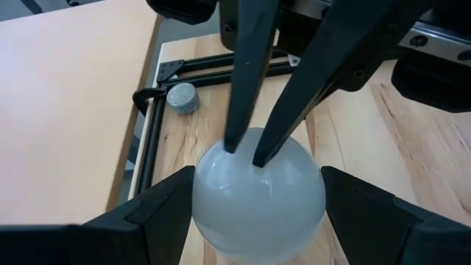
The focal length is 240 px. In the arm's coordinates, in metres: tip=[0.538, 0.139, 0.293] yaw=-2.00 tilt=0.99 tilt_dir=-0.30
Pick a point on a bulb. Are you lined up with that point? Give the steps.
Bulb: pixel (257, 195)
Going straight down, the gripper lands at: (259, 176)
Offset right in the image ≈ -0.001 m
Offset up in the image ≈ -0.015 m
Image right, in the arm's axes = (cos(yaw), sin(yaw)) = (cos(-2.00), sin(-2.00)) = (-0.416, -0.909)
Image up, in the arm's axes = (-sin(yaw), cos(yaw)) = (0.909, -0.416)
Move = offset right · image right + offset up · image up = -0.001 · (-0.416, -0.909) + (-0.015) · (0.909, -0.416) = (-0.013, 0.007) m
Goal = tip + move = (0.538, 0.139) + (-0.013, 0.007) = (0.525, 0.146) m
Distance to move = √((-0.013)² + 0.007²) = 0.015 m
Lined up (within 0.02 m)? 0.015 < 0.02, so yes
